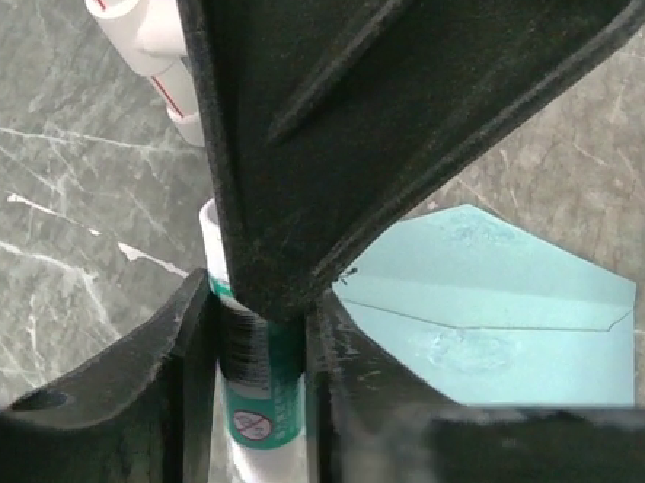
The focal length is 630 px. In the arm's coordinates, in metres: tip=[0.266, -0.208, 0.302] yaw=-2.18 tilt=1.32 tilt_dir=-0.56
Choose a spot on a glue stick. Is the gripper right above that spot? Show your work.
Glue stick: pixel (259, 345)
Going straight down, the gripper lands at: (265, 285)
Gap right in the image ≈ 0.002 m
Gap up in the image ≈ -0.017 m
Image right, in the arm's axes = (cos(yaw), sin(yaw)) = (cos(-2.18), sin(-2.18)) = (-0.572, -0.820)
Image up, in the arm's axes = (-sin(yaw), cos(yaw)) = (0.820, -0.572)
Move = gap right × image right + gap up × image up = 0.002 × (-0.572, -0.820) + (-0.017) × (0.820, -0.572) = (-0.015, 0.008) m
Goal = tip + move = (0.266, -0.208) + (-0.015, 0.008) = (0.251, -0.200) m
Length of the move = √((-0.015)² + 0.008²) = 0.017 m
Lined up (within 0.02 m)? 0.017 < 0.02, so yes
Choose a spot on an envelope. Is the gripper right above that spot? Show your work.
Envelope: pixel (495, 313)
Going straight down, the gripper lands at: (265, 285)
Gap right in the image ≈ 0.089 m
Gap up in the image ≈ 0.067 m, after correcting for the viewing angle (in raw pixels, the point is below the landing spot)
Image right, in the arm's axes = (cos(yaw), sin(yaw)) = (cos(-2.18), sin(-2.18)) = (-0.572, -0.820)
Image up, in the arm's axes = (-sin(yaw), cos(yaw)) = (0.820, -0.572)
Move = gap right × image right + gap up × image up = 0.089 × (-0.572, -0.820) + 0.067 × (0.820, -0.572) = (0.004, -0.111) m
Goal = tip + move = (0.266, -0.208) + (0.004, -0.111) = (0.270, -0.319) m
Length of the move = √(0.004² + (-0.111)²) = 0.111 m
Lined up (within 0.02 m)? 0.111 ≥ 0.02, so no
